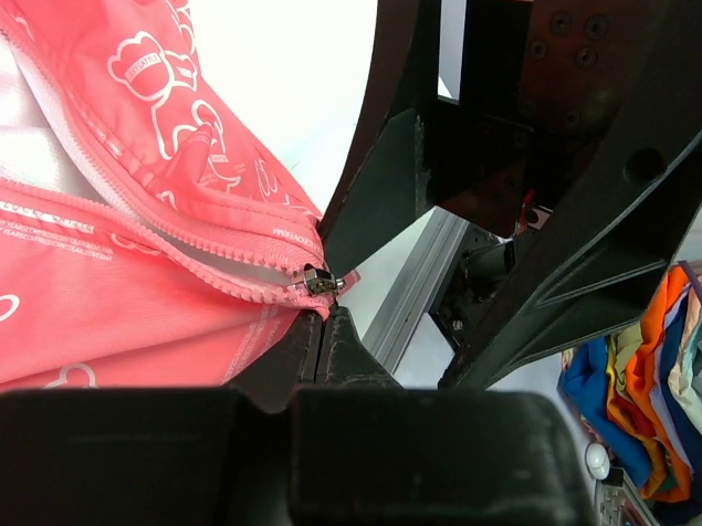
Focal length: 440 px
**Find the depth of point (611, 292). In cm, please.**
14.7 centimeters

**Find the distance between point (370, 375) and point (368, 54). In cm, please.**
50.4 centimeters

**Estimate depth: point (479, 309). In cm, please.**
53.3 centimeters

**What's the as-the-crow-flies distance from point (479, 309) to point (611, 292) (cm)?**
39.5 centimeters

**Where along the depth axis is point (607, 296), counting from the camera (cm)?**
14.6 centimeters

